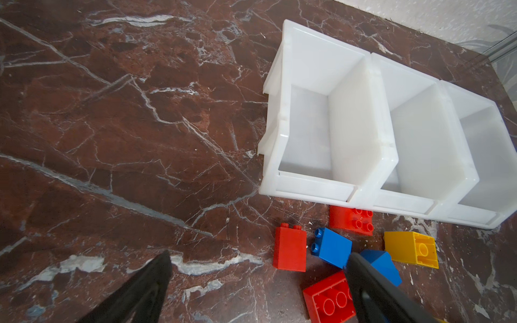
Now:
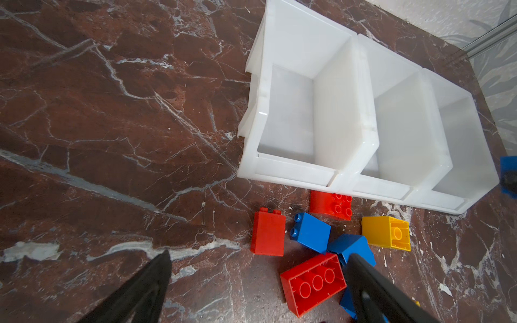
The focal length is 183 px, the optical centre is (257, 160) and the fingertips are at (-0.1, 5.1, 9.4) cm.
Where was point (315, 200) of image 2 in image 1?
[335, 215]
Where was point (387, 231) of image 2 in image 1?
[412, 247]
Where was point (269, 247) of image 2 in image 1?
[291, 263]
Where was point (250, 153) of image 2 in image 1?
[271, 172]
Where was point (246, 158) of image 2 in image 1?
[267, 176]
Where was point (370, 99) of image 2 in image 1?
[387, 115]
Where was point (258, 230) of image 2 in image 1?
[280, 245]
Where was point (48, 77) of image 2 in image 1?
[96, 109]
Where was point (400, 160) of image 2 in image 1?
[422, 174]
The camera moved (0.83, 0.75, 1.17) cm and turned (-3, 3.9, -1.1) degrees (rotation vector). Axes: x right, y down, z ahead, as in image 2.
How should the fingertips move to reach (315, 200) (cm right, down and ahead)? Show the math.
In image 1: (335, 215)
Lens distortion: small
Corrected for the turn = (335, 215) rotated by (3, -3.9, 1.1) degrees = (319, 205)
Parallax in y = 205 − 200 = 5 px, too small to triangulate
Estimated depth ≈ 22.8 cm
Right of the camera ≈ 7.2 cm
Down from the camera ≈ 4.7 cm
From the fingertips = (right, down, depth) − fingertips = (7.2, 4.7, 22.8) − (-0.1, 5.1, 9.4) = (7.3, -0.4, 13.4) cm
Between the fingers? no
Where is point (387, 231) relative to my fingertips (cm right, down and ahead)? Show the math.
In image 1: (412, 247)
Lens distortion: small
Corrected for the turn = (412, 247) rotated by (3, -3.9, 1.1) degrees = (387, 234)
Parallax in y = 234 − 231 = 3 px, too small to triangulate
Estimated depth ≈ 21.5 cm
Right of the camera ≈ 15.4 cm
Down from the camera ≈ 7.9 cm
From the fingertips = (right, down, depth) − fingertips = (15.4, 7.9, 21.5) − (-0.1, 5.1, 9.4) = (15.5, 2.8, 12.1) cm
Between the fingers? no
